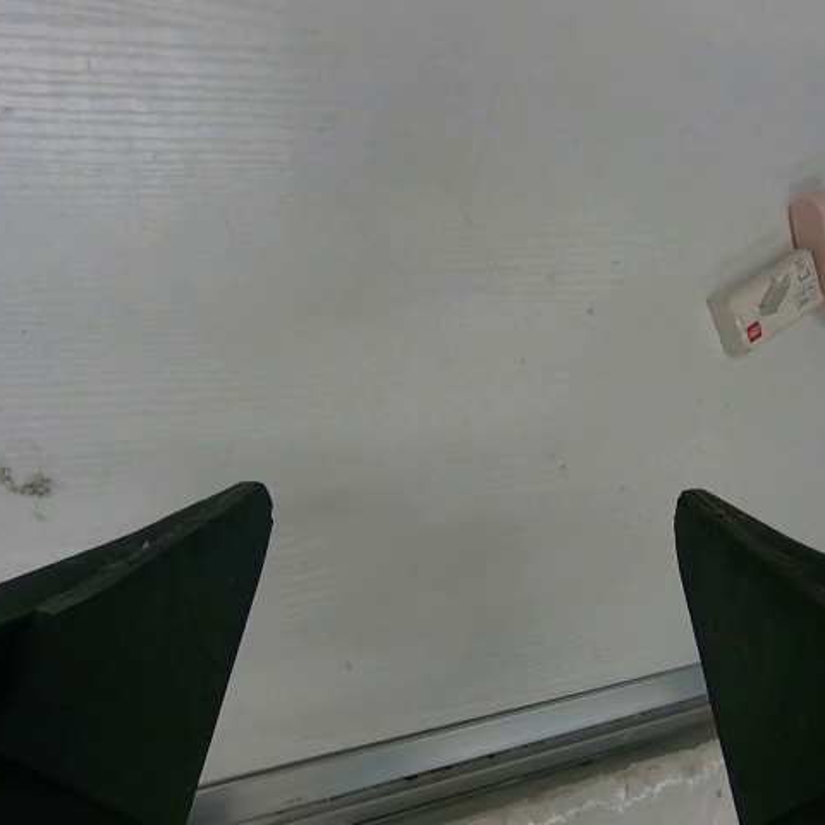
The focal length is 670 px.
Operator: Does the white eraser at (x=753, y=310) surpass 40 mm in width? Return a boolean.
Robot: false
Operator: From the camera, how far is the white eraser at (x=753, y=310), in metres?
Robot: about 0.322 m
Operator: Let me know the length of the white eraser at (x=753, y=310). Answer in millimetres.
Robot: about 56 mm
